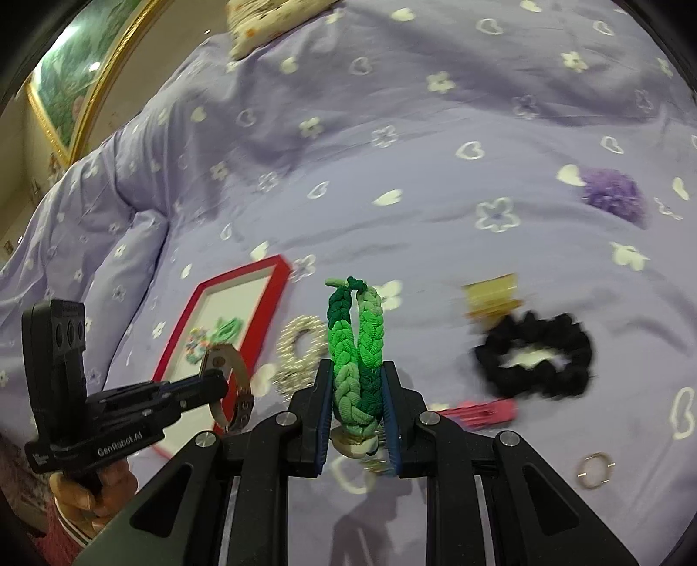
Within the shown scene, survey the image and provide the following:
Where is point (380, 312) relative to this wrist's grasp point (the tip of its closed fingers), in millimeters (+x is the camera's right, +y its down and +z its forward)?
(12, -30, 6)

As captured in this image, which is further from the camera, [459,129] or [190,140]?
[190,140]

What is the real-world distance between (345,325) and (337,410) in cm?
4.3

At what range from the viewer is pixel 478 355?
154 millimetres

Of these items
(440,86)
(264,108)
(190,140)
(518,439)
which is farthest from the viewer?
(190,140)

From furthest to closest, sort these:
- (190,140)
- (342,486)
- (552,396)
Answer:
(190,140) → (342,486) → (552,396)

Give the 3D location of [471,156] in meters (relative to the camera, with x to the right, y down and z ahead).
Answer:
(0.159, -0.193, 0.302)

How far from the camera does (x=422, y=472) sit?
0.210ft

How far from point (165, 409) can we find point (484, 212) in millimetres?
320

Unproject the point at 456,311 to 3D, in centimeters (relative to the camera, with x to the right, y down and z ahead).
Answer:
(8.1, 1.0, 20.2)

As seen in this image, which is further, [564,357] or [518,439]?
[564,357]

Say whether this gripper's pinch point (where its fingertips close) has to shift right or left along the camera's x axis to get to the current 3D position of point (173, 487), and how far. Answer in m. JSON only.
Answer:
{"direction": "left", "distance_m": 0.048}

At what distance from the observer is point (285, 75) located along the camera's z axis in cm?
36.8

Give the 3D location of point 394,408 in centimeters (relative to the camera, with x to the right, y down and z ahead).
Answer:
(1.4, 3.7, 8.5)

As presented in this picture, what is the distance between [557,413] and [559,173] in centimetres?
28.2

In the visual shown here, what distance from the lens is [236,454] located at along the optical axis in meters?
0.064

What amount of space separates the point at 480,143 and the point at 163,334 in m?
0.644

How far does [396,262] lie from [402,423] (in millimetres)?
202

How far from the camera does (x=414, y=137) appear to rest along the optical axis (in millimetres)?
359

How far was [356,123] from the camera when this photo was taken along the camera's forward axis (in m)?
0.397

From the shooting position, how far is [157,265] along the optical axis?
65.9 cm

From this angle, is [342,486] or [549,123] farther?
[549,123]

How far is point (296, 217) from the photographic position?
41.0 cm

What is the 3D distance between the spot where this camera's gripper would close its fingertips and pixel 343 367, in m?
0.019

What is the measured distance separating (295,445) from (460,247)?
22.2 cm

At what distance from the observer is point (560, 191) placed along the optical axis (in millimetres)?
213

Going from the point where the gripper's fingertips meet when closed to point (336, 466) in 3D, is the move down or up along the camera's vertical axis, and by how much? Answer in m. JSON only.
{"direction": "down", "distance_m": 0.084}
